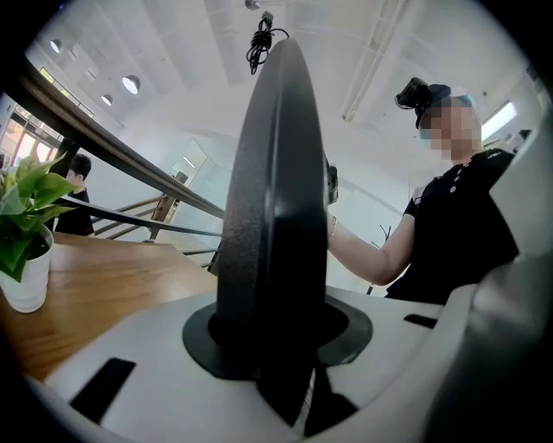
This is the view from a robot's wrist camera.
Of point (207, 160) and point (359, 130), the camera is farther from point (207, 160).
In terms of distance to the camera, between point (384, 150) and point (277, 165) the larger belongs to point (384, 150).
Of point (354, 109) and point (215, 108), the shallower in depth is point (354, 109).
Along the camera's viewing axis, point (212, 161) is 3.8 m out.
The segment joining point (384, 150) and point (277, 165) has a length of 2.9 m.
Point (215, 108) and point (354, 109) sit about 2.7 m from each other.
